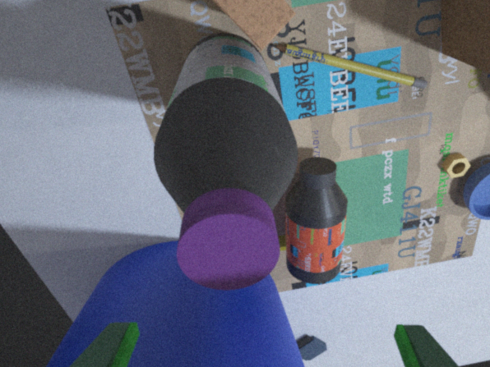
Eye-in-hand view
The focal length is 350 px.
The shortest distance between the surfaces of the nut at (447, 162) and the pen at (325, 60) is 0.08 meters.
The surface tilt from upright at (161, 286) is 8°.
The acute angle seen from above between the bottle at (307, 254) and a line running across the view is 86°.
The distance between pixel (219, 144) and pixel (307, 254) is 0.20 meters.
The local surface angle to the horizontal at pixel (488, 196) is 0°.
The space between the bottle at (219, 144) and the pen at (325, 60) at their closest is 0.01 meters.
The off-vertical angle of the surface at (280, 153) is 25°.
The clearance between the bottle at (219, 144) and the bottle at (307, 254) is 0.05 meters.
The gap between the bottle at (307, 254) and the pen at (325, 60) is 0.07 meters.
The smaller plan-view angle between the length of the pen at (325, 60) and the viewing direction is 73°.
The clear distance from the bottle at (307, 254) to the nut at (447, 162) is 0.10 meters.
